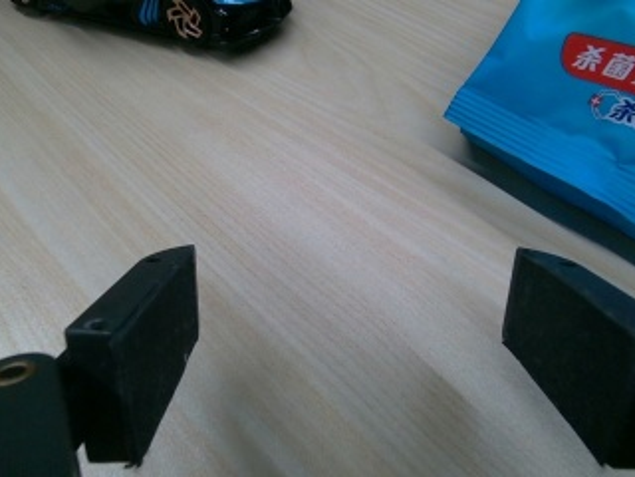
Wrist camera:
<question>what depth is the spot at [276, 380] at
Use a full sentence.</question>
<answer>Looking through the camera, the spot at [276, 380] is about 11.3 centimetres away.</answer>
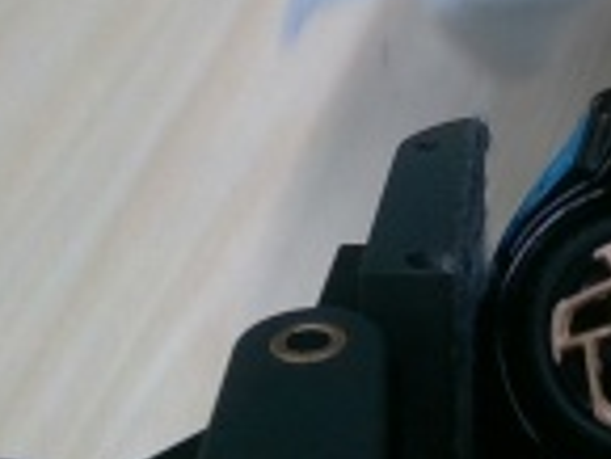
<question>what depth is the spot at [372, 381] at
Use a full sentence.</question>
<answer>Looking through the camera, the spot at [372, 381] is about 6.5 centimetres away.</answer>
